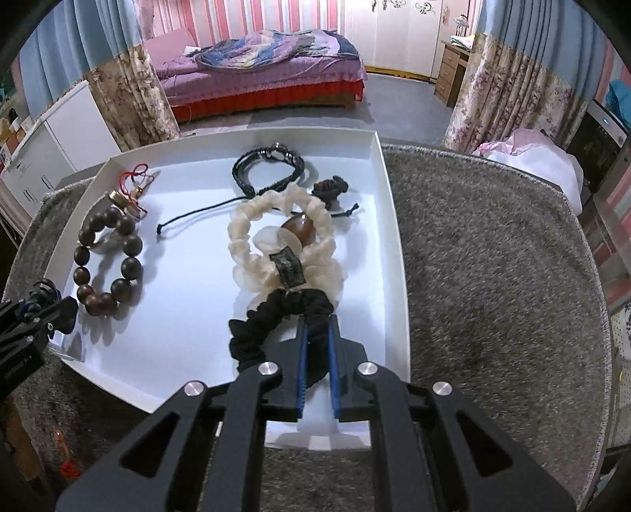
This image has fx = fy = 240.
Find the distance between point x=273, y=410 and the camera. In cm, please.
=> Approximately 6.1 centimeters.
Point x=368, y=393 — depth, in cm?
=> Approximately 6.7 centimeters.
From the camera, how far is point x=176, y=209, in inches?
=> Approximately 8.0 inches.
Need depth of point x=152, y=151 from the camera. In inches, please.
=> Approximately 8.6 inches.
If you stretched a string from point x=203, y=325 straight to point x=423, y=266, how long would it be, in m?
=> Approximately 0.165 meters.
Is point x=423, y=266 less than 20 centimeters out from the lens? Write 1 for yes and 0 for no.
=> 1
